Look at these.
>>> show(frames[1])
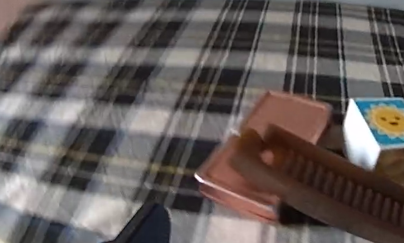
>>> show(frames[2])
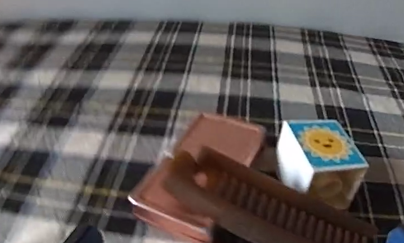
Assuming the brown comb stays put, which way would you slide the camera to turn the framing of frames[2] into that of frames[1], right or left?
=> left
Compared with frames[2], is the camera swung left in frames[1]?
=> yes
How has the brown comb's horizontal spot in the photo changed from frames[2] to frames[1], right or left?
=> right
